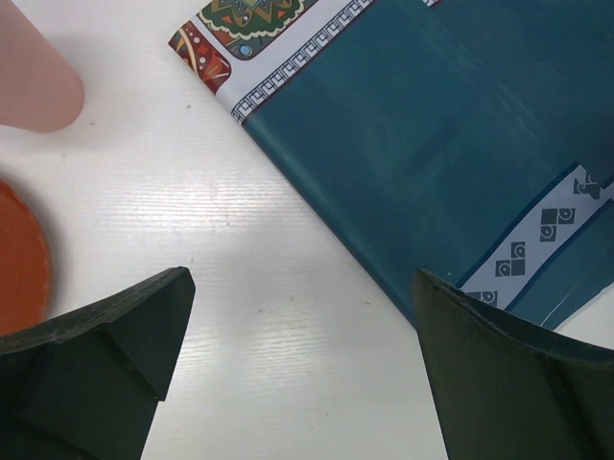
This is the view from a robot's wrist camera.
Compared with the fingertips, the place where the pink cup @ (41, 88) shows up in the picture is higher.
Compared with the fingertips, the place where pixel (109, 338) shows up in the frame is lower.
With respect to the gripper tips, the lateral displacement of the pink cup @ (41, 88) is 0.17 metres to the left.
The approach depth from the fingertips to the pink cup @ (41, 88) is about 0.13 metres.
